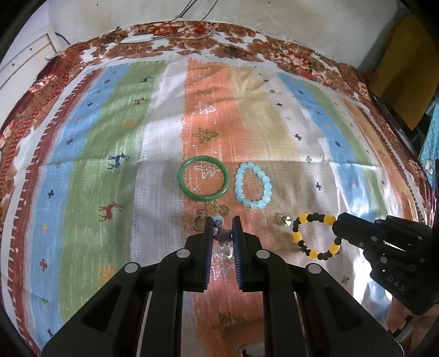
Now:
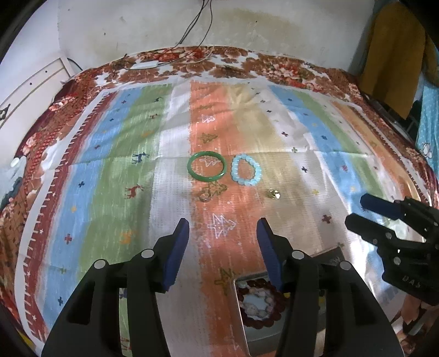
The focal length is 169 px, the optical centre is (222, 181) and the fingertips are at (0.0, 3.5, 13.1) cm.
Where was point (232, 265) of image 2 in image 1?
[232, 309]
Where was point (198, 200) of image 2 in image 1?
[192, 229]
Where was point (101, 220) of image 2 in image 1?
[75, 249]
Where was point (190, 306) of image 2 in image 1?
[187, 353]
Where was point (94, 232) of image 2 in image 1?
[69, 264]
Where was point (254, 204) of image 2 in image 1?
[261, 234]
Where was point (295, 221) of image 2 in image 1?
[304, 255]
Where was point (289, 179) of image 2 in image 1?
[302, 199]
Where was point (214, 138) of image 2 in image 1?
[214, 136]
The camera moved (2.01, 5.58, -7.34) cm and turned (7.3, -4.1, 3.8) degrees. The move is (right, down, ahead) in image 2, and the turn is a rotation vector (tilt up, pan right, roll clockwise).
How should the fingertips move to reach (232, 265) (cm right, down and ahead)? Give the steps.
Same point in image 1: (232, 309)
Lens distortion: too large to triangulate
Depth ≈ 20.9 cm
Right of the camera ≈ 1.3 cm
Down from the camera ≈ 11.5 cm
From the fingertips = (right, down, depth) - fingertips = (1.3, 11.5, 20.9) - (0.0, 3.5, 13.1) = (1.3, 8.0, 7.8) cm
Would the fingertips close on that exact spot? no
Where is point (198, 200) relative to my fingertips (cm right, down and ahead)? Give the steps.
Same point in image 1: (192, 229)
Lens distortion: small
Without the rotation = (192, 229) rotated by (-7.3, 4.1, -3.8) degrees = (207, 254)
Shift in y = 254 - 200 = 54 px
Pixels from centre = 254 - 181 = 73 px
Depth = (focal length × move down - pixels from centre × move ahead) / shift = (169 × 5.58 - 73 × (-7.34)) / 54 = (943.02 - (-535.82)) / 54 = 1478.84 / 54 = 27.4 cm
Right of the camera = (x - centre x) × depth / focal length = (198 - 222) × 27.4 / 169 = -3.9 cm
Down from the camera = (y - centre y) × depth / focal length = (200 - 181) × 27.4 / 169 = 3.1 cm
From the fingertips = (right, down, depth) - fingertips = (-3.9, 3.1, 27.4) - (0.0, 3.5, 13.1) = (-3.9, -0.4, 14.3) cm
Would the fingertips close on that exact spot? no
